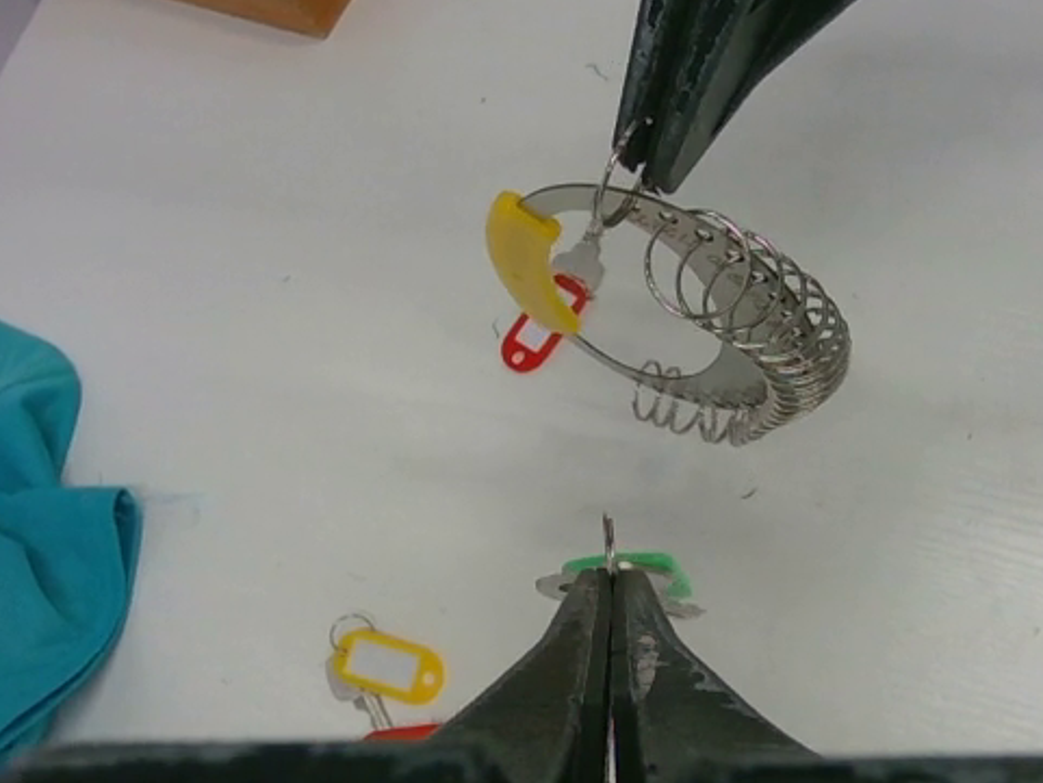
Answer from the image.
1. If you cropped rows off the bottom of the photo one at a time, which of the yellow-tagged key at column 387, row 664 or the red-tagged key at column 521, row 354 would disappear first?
the yellow-tagged key
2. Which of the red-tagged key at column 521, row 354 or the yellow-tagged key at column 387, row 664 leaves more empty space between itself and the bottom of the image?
the red-tagged key
